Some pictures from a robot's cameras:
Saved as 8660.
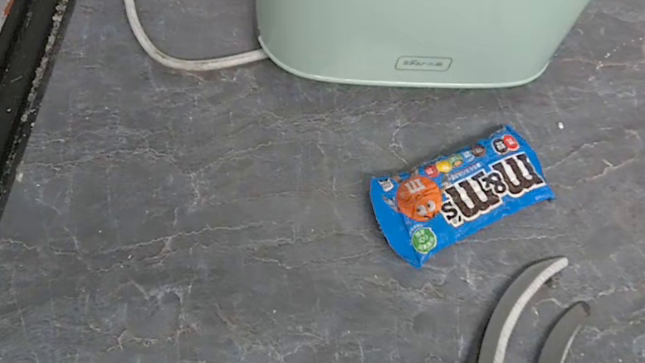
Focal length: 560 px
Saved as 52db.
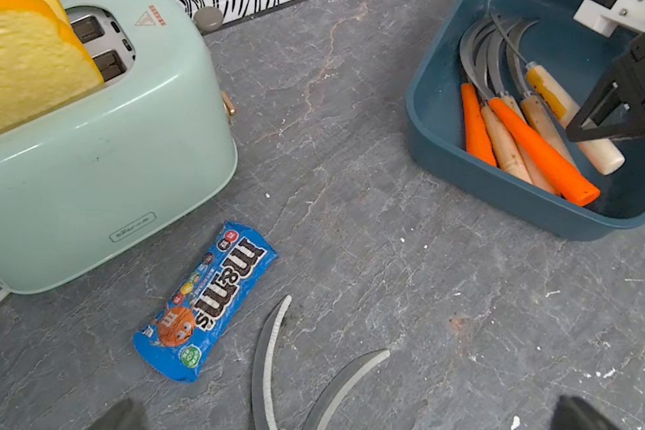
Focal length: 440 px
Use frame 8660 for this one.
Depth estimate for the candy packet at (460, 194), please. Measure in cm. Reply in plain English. The depth of the candy packet at (460, 194) is 37.2cm.
